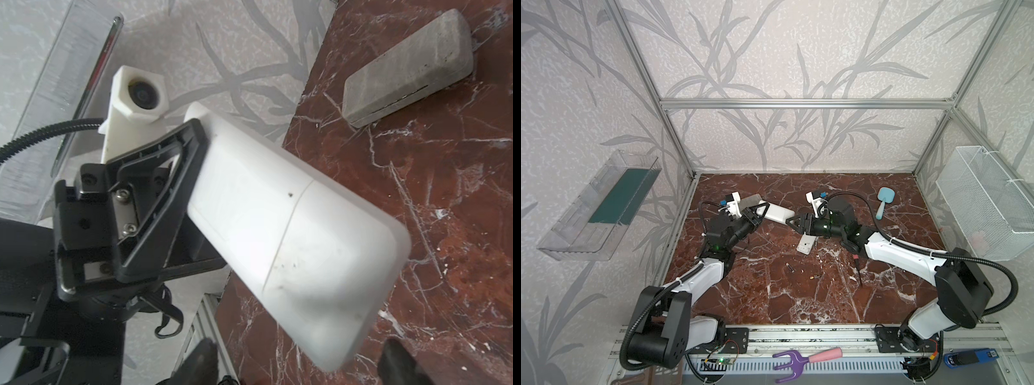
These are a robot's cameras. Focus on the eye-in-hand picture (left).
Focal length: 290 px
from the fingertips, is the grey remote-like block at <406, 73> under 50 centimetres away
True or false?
True
